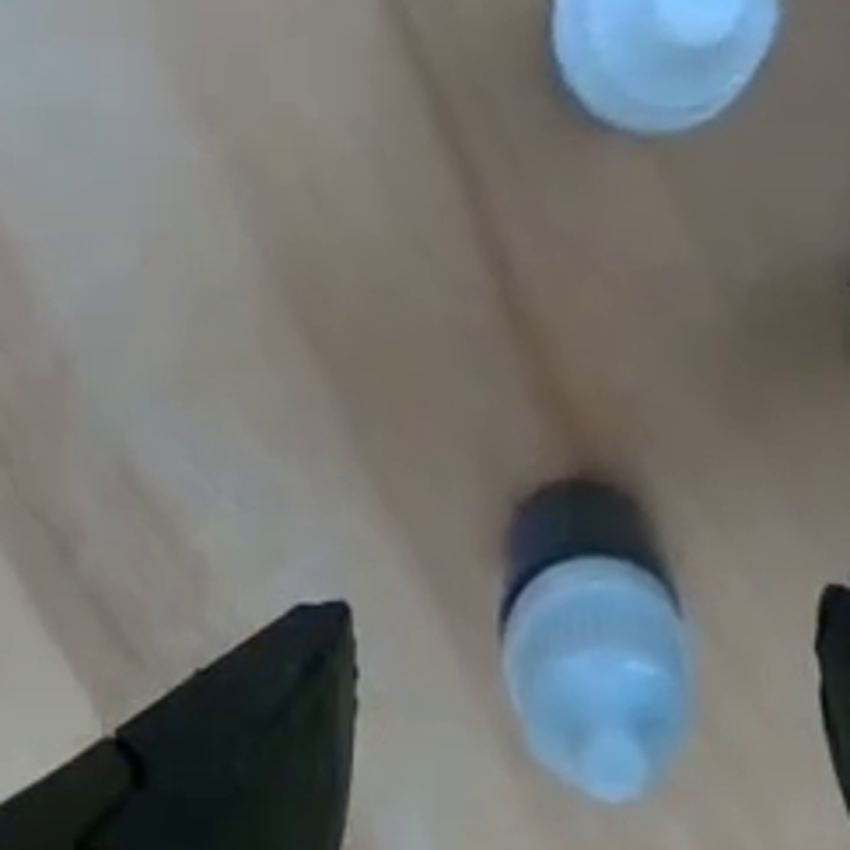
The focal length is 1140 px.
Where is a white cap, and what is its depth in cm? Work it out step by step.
Location: (662, 8)
Endpoints: (554, 17), (778, 17)
Span in pixels = 778 − 554 = 224 px
True span ≈ 1.7 cm
Depth = focal length × true span ÷ span in pixels = 1140 × 1.7 ÷ 224 = 8.7 cm
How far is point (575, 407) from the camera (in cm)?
13.2
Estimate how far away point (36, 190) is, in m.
0.13
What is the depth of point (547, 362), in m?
0.13
